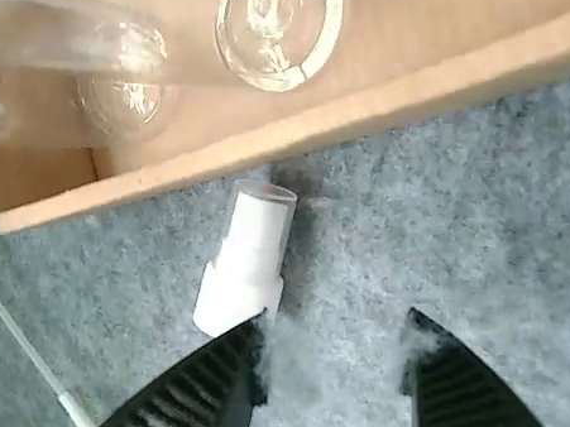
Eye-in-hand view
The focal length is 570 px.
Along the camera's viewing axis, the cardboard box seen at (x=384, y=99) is 11.0 cm out.
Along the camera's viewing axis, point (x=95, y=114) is 19.5 cm out.
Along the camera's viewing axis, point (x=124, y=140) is 19.3 cm out.
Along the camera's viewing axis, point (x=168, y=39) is 18.0 cm out.
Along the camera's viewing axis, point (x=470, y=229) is 14.4 cm out.
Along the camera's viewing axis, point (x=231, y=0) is 16.8 cm out.
